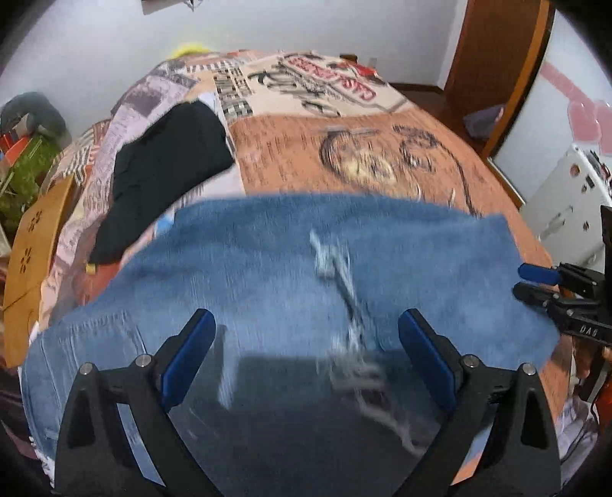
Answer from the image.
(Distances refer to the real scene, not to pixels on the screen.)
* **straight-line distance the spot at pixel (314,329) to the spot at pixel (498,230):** 20.1 centimeters
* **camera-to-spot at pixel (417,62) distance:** 137.2 centimeters
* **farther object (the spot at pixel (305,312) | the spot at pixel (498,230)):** the spot at pixel (498,230)
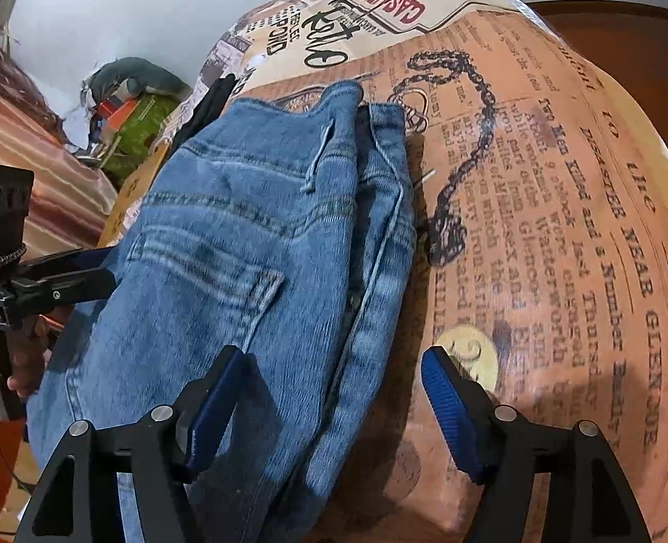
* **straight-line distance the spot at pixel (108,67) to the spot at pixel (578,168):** 200.2 centimeters
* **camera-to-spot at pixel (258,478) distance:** 9.2 centimeters
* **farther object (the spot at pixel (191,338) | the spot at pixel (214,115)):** the spot at pixel (214,115)
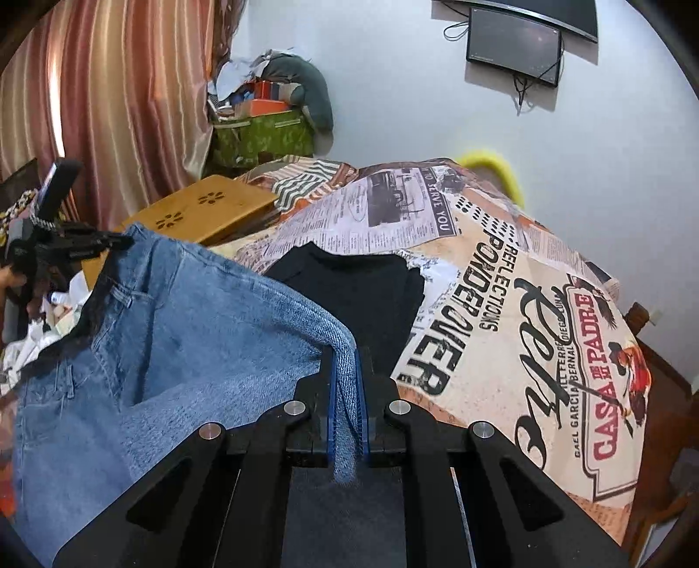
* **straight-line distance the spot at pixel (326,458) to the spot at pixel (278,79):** 164.3 centimeters
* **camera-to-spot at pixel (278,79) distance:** 111.7 centimeters
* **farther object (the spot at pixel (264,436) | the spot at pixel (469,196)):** the spot at pixel (469,196)
